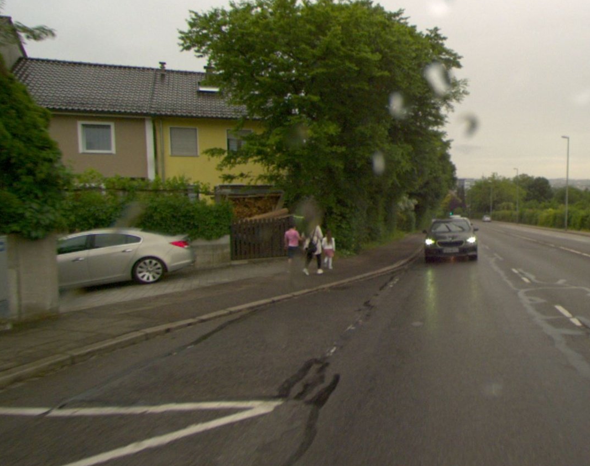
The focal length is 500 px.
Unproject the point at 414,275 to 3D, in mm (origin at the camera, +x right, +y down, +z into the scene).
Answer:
(3524, 1233, 14183)

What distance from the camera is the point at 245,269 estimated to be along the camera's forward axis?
16.2 meters

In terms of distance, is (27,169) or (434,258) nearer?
(27,169)

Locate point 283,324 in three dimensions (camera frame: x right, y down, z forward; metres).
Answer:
(-0.04, 1.47, 8.54)

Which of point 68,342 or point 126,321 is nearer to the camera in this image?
point 68,342

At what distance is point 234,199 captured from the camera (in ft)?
58.8

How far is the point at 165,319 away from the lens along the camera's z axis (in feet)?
30.9

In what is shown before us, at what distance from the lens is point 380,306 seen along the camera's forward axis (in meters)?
9.65

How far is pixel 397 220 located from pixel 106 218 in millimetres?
18681

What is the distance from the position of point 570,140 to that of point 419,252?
1406 inches

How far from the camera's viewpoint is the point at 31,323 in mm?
8862

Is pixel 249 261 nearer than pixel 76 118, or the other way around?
pixel 249 261

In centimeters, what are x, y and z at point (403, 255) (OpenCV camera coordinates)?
(450, 93, 2007)

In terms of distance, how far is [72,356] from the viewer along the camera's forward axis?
7147 millimetres

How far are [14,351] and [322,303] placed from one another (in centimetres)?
481

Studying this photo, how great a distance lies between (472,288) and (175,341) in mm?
6356

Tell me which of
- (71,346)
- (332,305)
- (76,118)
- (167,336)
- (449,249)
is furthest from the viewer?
(76,118)

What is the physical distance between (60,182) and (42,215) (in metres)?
0.56

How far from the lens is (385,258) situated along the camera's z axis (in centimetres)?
1837

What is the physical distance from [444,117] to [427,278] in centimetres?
1664

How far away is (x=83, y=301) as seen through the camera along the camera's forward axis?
1327 cm

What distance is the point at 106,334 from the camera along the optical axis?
834 centimetres

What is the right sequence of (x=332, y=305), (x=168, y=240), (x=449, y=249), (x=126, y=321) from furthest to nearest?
1. (x=449, y=249)
2. (x=168, y=240)
3. (x=332, y=305)
4. (x=126, y=321)
